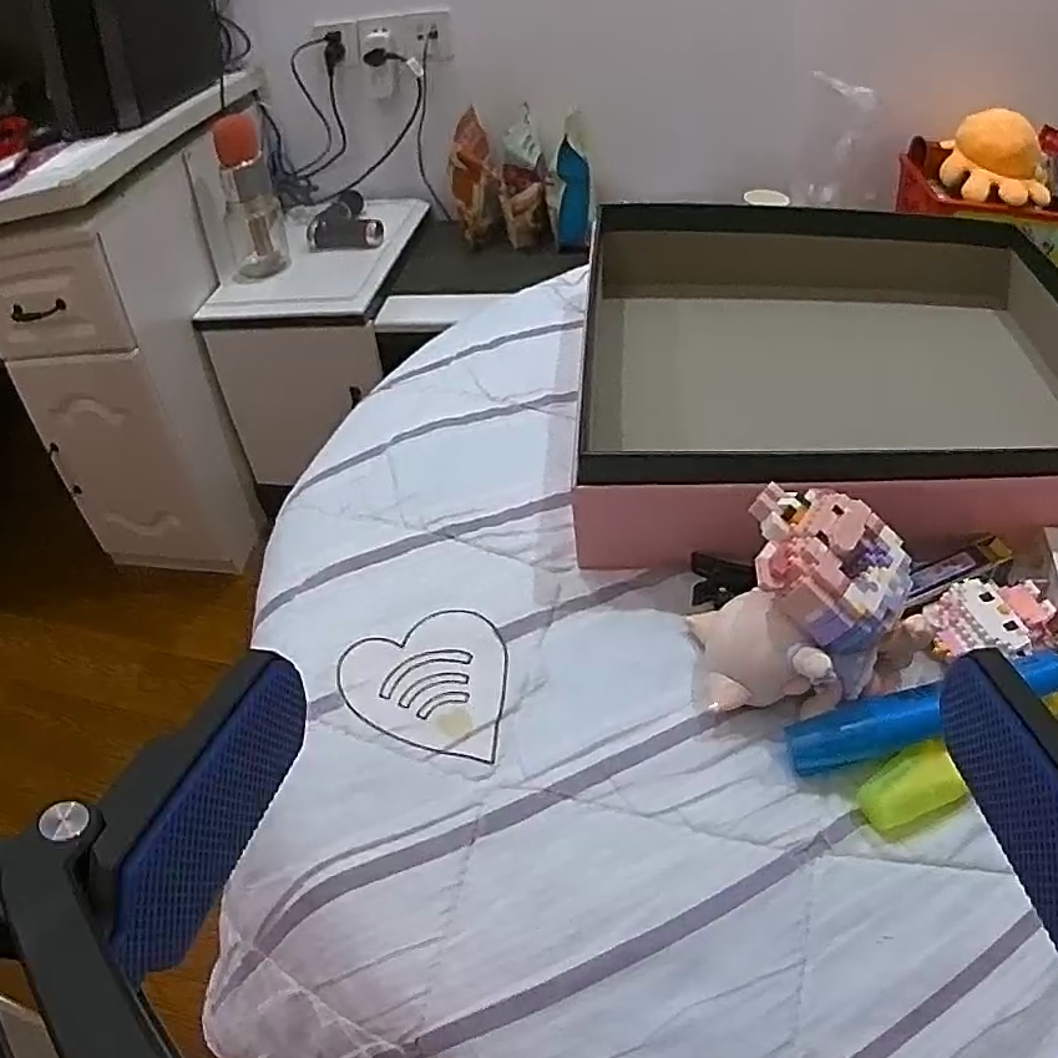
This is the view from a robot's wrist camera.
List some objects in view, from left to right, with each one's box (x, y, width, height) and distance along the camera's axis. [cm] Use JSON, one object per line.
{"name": "pink building block figure", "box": [751, 484, 161, 214], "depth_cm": 23.7}
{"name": "pink building block figure", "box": [921, 579, 111, 81], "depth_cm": 25.9}
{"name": "orange octopus plush", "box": [938, 107, 113, 100], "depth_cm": 103.3}

